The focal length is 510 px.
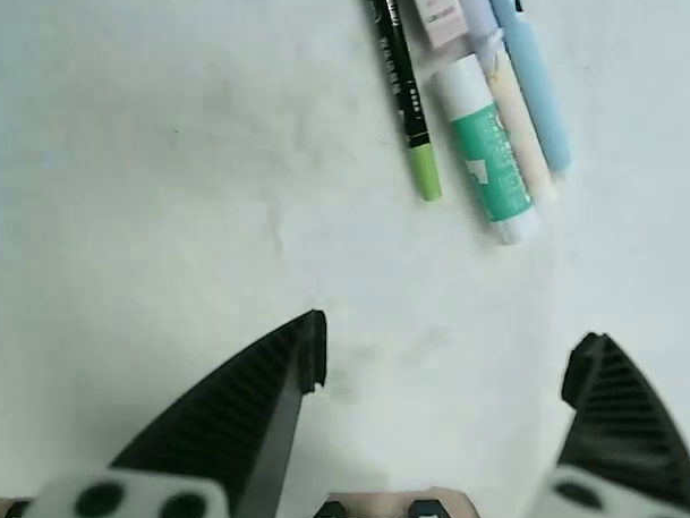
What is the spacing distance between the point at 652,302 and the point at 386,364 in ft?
0.422

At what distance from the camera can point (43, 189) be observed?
9.82 inches

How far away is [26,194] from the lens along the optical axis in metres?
0.251

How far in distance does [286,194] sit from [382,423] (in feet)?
0.415

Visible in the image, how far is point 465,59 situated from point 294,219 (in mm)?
102

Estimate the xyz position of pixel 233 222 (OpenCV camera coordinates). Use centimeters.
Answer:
(-5.3, -1.7, 24.5)

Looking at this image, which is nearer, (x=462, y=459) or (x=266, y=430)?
(x=266, y=430)

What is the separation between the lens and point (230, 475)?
8.3 cm

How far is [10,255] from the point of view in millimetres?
257

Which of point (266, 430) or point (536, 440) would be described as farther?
point (536, 440)

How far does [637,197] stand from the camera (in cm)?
22.7

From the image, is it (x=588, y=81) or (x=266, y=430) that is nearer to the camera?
(x=266, y=430)

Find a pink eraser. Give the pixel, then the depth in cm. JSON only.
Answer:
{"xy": [433, 11], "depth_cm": 20.3}

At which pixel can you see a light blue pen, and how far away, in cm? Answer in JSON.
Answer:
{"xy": [535, 78], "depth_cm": 21.3}

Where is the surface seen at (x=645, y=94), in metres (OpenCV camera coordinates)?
(0.129, -0.071, 0.217)

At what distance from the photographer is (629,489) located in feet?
0.247

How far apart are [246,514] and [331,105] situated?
0.601ft

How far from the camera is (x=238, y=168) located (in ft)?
0.782

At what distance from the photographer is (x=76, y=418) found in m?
0.276
